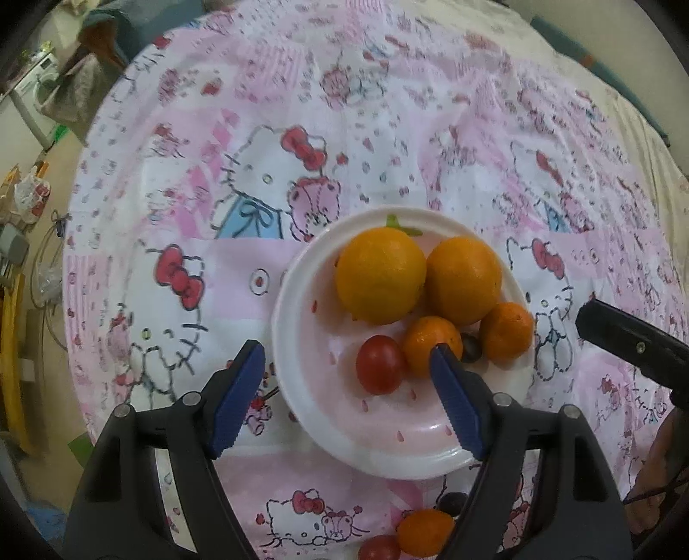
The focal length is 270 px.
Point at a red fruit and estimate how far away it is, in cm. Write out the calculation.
Location: (381, 364)
Edge pixels: (355, 365), (406, 365)
Apparent size = 406 − 355 = 51 px
Physical size ≈ 3.2 cm
Distance from the camera = focal length × physical size / apparent size = 270 × 3.2 / 51 = 16.9 cm
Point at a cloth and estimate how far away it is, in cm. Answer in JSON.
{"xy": [264, 121], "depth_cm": 23.6}
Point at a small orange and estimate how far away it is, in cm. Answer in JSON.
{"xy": [424, 333], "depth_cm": 15.8}
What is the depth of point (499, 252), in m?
0.212
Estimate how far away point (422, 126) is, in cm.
25.1
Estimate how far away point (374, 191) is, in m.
0.217
